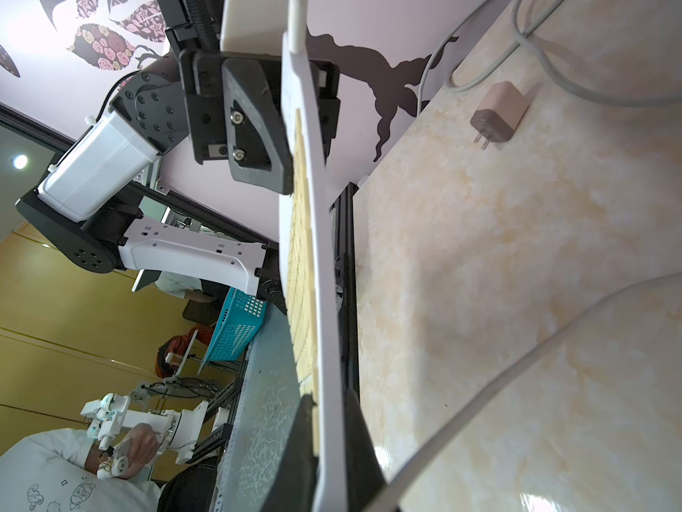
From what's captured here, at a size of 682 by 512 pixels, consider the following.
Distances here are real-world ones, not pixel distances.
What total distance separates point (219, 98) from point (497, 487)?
305 millimetres

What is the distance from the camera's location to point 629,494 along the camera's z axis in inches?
6.49

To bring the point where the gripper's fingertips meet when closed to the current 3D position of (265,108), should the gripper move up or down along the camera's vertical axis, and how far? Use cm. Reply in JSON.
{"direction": "up", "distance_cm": 11.7}

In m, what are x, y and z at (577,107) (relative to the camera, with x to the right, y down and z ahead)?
(0.215, -0.127, 0.273)

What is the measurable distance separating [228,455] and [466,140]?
30.58 inches

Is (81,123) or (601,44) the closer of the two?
(601,44)

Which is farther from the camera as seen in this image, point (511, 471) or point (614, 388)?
point (511, 471)

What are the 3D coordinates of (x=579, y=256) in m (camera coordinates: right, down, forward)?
(0.174, 0.000, 0.223)

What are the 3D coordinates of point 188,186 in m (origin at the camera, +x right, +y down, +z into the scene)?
(-0.398, -0.168, 0.715)

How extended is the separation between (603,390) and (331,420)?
209 mm

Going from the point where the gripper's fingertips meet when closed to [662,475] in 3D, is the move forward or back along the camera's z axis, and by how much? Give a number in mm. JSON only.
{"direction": "forward", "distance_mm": 62}

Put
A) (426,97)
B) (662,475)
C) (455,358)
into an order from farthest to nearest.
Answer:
(426,97) → (455,358) → (662,475)

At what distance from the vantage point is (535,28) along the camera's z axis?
1.182ft

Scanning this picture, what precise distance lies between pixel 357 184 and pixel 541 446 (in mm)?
595

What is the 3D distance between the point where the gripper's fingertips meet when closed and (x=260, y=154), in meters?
0.136

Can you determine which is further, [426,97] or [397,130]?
[397,130]

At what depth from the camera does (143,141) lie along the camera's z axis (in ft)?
0.907

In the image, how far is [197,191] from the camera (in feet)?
2.385

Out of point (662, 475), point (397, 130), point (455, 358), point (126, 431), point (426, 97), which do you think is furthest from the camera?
point (126, 431)

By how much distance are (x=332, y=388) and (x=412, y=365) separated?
27.7cm

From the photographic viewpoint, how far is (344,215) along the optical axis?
2.176 ft

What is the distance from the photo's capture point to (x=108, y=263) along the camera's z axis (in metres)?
0.374

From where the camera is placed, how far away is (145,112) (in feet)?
0.831

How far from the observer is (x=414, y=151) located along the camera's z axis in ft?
1.649

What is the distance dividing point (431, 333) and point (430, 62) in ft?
1.476

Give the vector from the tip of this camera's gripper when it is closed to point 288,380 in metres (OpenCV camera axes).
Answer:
(-0.098, 0.176, 0.461)

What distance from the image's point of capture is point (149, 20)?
0.476 metres
